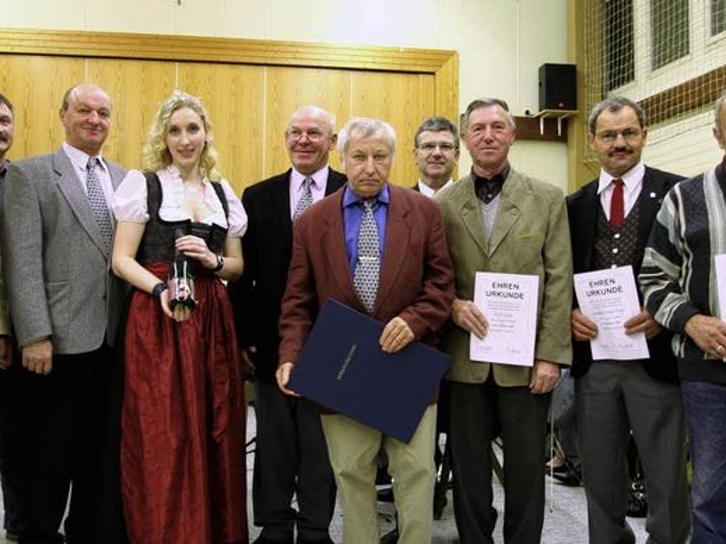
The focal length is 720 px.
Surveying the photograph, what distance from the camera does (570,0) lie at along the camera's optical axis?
6505 millimetres

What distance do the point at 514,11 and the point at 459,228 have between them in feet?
15.5

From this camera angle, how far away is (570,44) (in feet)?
21.4

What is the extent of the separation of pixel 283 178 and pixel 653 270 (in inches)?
57.3

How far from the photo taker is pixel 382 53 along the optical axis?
630 cm

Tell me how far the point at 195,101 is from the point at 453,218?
104 centimetres

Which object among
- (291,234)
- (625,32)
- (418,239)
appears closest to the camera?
(418,239)

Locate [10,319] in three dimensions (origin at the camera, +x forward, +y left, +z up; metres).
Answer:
(2.55, 1.27, -0.17)

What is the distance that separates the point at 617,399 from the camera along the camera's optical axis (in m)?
2.39

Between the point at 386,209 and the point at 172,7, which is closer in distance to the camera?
the point at 386,209

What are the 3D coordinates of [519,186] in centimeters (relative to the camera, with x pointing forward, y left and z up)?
(247, -54, 29)

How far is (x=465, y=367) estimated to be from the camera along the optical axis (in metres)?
2.38

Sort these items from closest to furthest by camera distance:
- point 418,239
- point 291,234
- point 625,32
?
point 418,239, point 291,234, point 625,32

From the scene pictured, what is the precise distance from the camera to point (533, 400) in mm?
2369

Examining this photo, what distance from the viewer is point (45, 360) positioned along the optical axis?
8.15 feet

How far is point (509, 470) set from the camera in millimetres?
2389

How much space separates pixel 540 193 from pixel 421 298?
57 cm

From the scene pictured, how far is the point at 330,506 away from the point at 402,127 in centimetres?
431

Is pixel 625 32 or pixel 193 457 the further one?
pixel 625 32

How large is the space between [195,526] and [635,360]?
1550 mm

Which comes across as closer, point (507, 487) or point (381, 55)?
point (507, 487)

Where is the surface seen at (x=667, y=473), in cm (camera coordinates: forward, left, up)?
(230, -97, -64)

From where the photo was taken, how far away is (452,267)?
7.76ft
